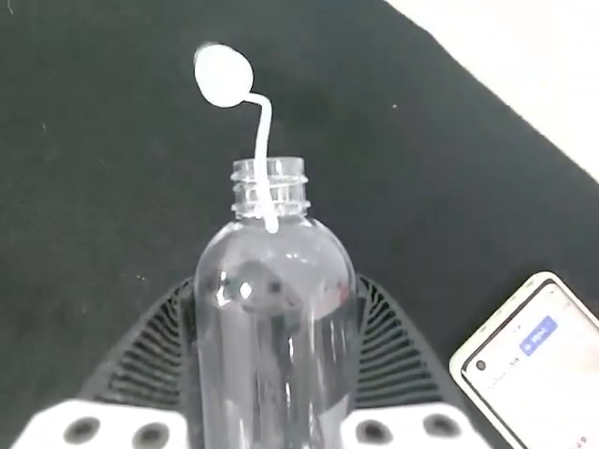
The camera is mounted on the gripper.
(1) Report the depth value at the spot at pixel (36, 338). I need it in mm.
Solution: Roughly 203mm from the viewpoint.
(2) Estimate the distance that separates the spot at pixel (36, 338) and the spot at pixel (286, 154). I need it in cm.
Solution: Best guess: 15.3cm.
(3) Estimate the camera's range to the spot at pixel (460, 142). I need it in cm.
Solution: 23.9cm from the camera.
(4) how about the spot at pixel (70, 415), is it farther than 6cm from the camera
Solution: yes
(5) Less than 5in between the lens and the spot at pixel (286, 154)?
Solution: no
